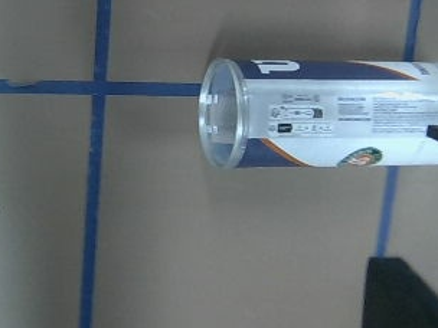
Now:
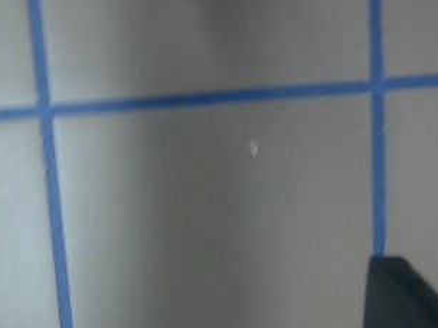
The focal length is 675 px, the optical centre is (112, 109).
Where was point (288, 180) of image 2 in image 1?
[313, 179]
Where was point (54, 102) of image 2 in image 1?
[107, 83]
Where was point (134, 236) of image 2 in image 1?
[166, 224]
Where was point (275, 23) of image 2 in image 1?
[323, 30]
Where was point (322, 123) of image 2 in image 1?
hidden
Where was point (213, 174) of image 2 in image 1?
[248, 168]
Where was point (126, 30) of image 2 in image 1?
[187, 19]
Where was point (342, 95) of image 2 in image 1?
hidden
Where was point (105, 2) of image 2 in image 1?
out of view
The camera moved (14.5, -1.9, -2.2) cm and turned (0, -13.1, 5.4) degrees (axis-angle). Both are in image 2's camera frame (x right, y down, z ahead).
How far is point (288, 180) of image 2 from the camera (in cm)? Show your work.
In image 1: (313, 179)
Lens distortion: small
Corrected for the turn = (313, 179) rotated by (0, 13.1, -5.4) degrees = (503, 157)
Shift in x = 503 - 288 = 215 px
Pixels from centre = 503 - 112 = 391 px
Depth = (focal length · move right - pixels from centre · move ahead) / shift = (675 · 14.5 - 391 · (-2.2)) / 215 = (9787.5 - (-860.2)) / 215 = 10647.7 / 215 = 49.5 cm
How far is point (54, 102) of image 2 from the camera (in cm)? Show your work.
In image 1: (107, 83)
Lens distortion: small
Corrected for the turn = (107, 83) rotated by (0, 13.1, -5.4) degrees = (261, 76)
Shift in x = 261 - 54 = 207 px
Pixels from centre = 261 - 112 = 149 px
Depth = (focal length · move right - pixels from centre · move ahead) / shift = (675 · 14.5 - 149 · (-2.2)) / 207 = (9787.5 - (-327.8)) / 207 = 10115.3 / 207 = 48.9 cm
